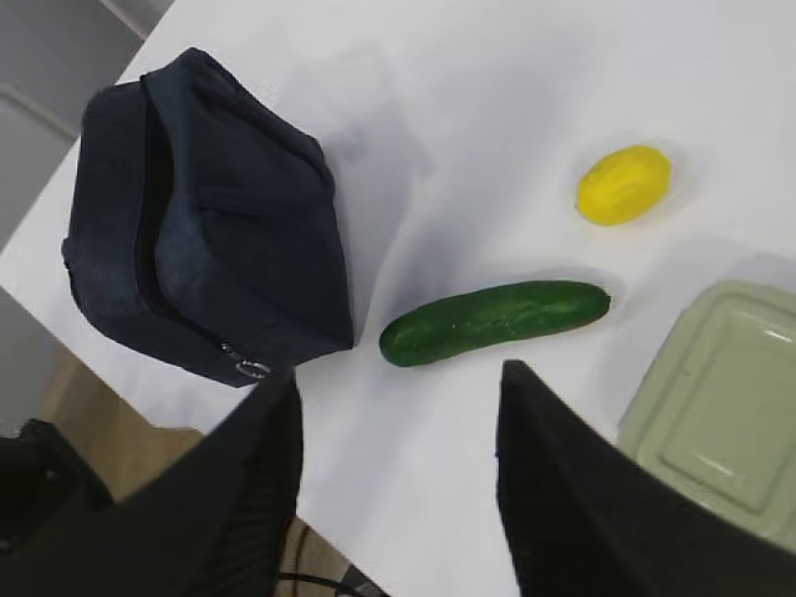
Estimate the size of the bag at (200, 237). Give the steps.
Actual span ~ 23.7 cm
Opposite edges: (177, 59), (220, 381)
Span in pixels = sqrt((220 - 177)**2 + (381 - 59)**2) = 325 px
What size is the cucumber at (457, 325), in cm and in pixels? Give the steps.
Actual span ~ 16.7 cm
Opposite edges: (379, 344), (603, 291)
Span in pixels = sqrt((603 - 379)**2 + (344 - 291)**2) = 230 px
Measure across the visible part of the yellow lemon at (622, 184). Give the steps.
Actual span ~ 4.6 cm
Opposite edges: (604, 158), (642, 212)
Span in pixels = sqrt((642 - 604)**2 + (212 - 158)**2) = 66 px
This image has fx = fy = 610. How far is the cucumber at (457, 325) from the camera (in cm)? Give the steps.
Distance = focal length * actual span / span in pixels = 610 * 16.7 / 230 = 44.3 cm
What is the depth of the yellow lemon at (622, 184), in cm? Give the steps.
Distance = focal length * actual span / span in pixels = 610 * 4.6 / 66 = 42.5 cm
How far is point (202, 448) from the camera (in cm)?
8.6
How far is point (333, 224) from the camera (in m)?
0.553
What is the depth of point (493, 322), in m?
0.434
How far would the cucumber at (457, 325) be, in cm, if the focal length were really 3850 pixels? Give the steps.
Distance = focal length * actual span / span in pixels = 3850 * 16.7 / 230 = 279.5 cm
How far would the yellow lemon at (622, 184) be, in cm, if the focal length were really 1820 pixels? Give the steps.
Distance = focal length * actual span / span in pixels = 1820 * 4.6 / 66 = 126.8 cm
